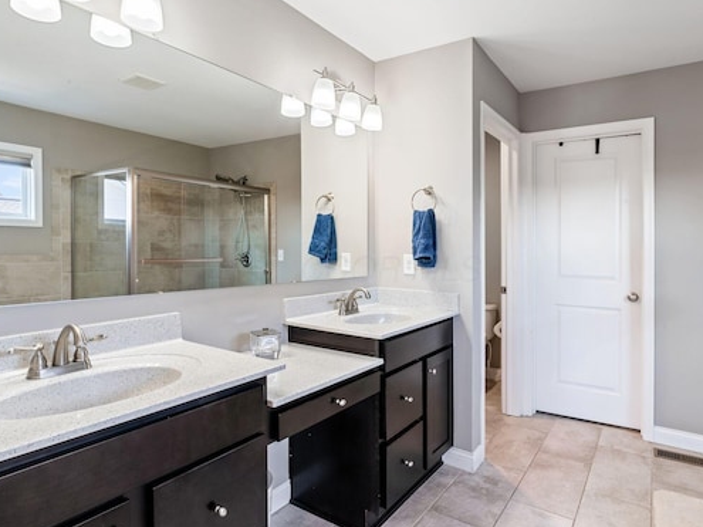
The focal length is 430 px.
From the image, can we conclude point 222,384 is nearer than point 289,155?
Yes

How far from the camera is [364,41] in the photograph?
2391 millimetres

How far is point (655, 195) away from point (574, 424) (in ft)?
5.24

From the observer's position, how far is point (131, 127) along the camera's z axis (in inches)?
61.4

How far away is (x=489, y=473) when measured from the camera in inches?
88.8

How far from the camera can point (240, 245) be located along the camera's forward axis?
189 centimetres

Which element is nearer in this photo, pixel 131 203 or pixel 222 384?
pixel 222 384

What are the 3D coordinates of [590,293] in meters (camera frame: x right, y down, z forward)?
(1.64, 0.20, 2.80)

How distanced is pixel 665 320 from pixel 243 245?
250cm

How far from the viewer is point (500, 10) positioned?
2.02m

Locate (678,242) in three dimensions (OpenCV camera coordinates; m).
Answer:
(1.98, -0.13, 2.44)

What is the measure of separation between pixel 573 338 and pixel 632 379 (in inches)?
17.2

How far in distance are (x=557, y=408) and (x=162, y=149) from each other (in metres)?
2.92

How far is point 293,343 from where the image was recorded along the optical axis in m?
2.11

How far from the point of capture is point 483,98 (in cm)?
239

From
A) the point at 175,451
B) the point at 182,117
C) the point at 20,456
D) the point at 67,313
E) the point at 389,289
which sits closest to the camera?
the point at 20,456

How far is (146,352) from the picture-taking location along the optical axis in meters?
1.49

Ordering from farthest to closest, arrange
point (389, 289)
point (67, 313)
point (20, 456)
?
1. point (389, 289)
2. point (67, 313)
3. point (20, 456)

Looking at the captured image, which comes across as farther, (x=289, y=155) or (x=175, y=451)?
(x=289, y=155)

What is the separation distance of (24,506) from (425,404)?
1611 mm

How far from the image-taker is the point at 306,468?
2.01 metres

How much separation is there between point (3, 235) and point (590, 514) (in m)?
2.46

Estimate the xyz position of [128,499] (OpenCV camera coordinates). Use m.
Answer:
(-0.49, 0.52, 1.00)
